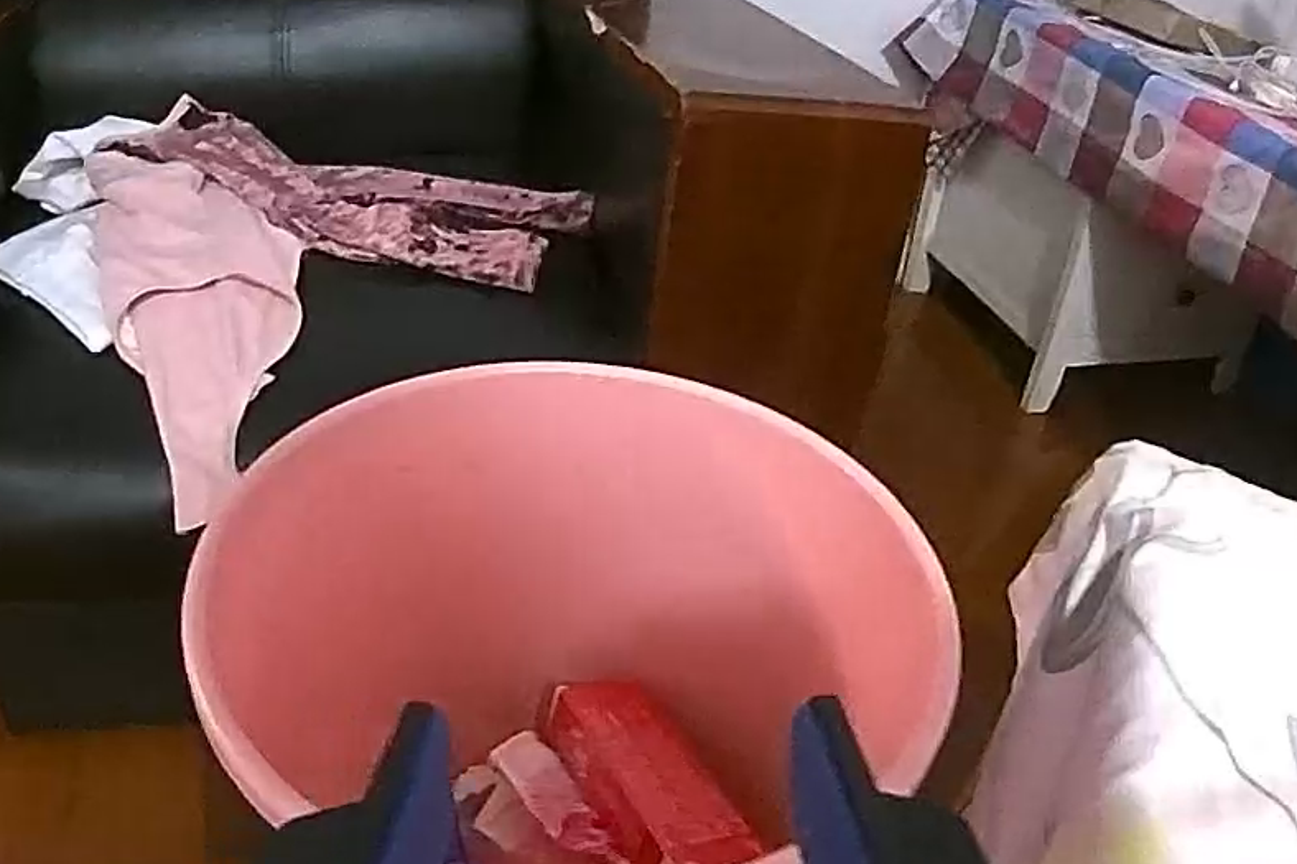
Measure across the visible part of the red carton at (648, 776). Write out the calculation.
Actual size ≈ 4.8 cm
Edges: (596, 814), (692, 746)
Size in the image = √((692 − 596)² + (814 − 746)²) = 118 px
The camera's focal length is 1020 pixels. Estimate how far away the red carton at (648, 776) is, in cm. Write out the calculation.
Depth = focal length × actual size / size in the image = 1020 × 4.8 / 118 = 41.5 cm
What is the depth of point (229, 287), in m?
0.67
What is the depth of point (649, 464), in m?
0.38
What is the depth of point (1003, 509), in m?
1.19
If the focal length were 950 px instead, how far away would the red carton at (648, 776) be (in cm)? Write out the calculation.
Depth = focal length × actual size / size in the image = 950 × 4.8 / 118 = 38.6 cm
